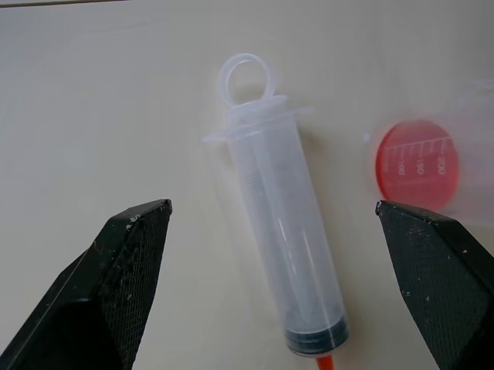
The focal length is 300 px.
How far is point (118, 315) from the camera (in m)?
0.06
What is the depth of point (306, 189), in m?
0.18
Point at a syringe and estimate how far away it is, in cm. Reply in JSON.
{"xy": [278, 247], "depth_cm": 17.4}
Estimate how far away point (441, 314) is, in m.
0.07
